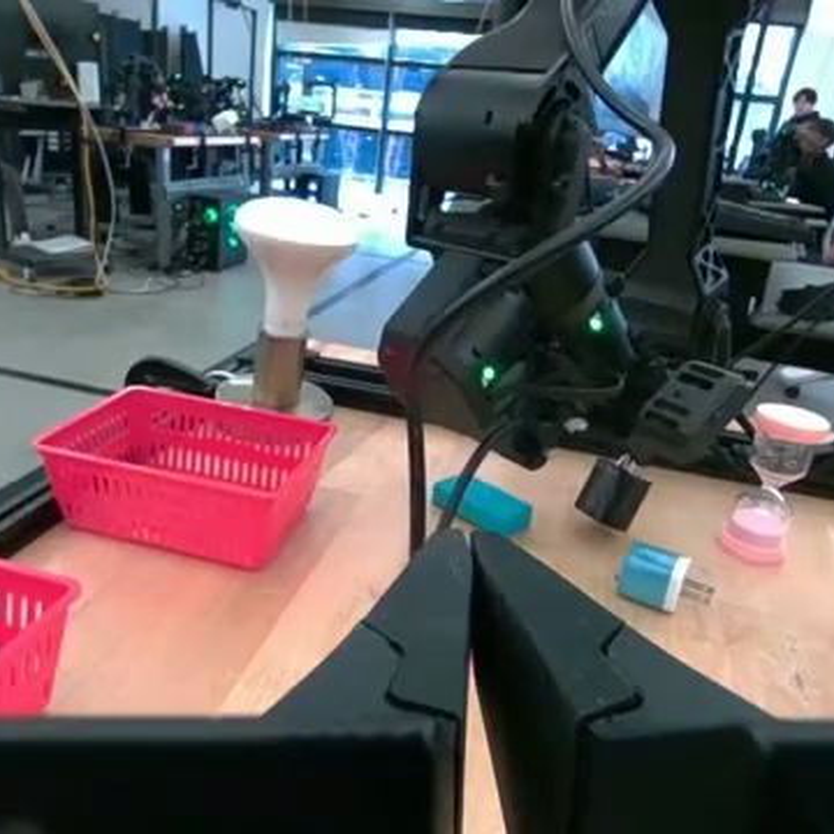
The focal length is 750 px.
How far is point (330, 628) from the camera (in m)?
0.387
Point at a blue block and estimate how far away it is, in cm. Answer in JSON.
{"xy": [494, 510], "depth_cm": 49.2}
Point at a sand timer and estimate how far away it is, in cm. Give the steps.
Location: (793, 429)
Endpoints: (748, 561), (799, 409)
Apparent size = sqrt((799 - 748)**2 + (561 - 409)**2) = 160 px
Actual size ~ 10.4 cm
Depth = focal length * actual size / apparent size = 750 * 10.4 / 160 = 48.8 cm
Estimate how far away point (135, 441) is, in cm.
50.9
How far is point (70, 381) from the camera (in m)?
2.836
